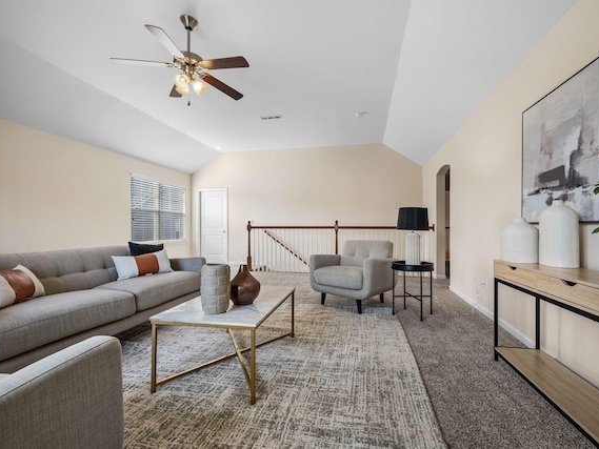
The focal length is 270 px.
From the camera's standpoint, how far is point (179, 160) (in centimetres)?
640

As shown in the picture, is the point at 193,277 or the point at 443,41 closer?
the point at 443,41

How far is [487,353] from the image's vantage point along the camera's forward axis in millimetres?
2076

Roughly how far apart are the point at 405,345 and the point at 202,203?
6.27 meters

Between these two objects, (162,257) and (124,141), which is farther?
(124,141)

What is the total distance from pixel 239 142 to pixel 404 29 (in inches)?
171

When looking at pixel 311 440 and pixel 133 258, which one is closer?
pixel 311 440

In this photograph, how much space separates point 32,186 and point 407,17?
5.05 meters

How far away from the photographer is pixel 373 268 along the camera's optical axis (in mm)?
3061

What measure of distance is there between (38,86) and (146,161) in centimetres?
252

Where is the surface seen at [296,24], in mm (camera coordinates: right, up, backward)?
(-25, 1938, -2634)

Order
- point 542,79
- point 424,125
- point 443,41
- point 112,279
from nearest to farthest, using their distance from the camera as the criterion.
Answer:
point 542,79 < point 443,41 < point 112,279 < point 424,125

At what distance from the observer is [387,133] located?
5.42m

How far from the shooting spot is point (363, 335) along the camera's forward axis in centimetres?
249

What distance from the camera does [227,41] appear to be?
292 centimetres

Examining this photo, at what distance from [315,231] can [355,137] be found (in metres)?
2.31

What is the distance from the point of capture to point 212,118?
16.1 feet

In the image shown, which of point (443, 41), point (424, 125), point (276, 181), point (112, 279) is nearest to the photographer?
point (443, 41)

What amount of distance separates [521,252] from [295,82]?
10.6 ft

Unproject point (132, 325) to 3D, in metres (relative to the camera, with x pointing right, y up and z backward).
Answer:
(-1.43, -0.86, -2.39)

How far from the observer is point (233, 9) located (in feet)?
8.14

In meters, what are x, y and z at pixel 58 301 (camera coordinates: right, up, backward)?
(-1.74, -0.55, -2.04)

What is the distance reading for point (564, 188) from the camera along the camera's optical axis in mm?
1750
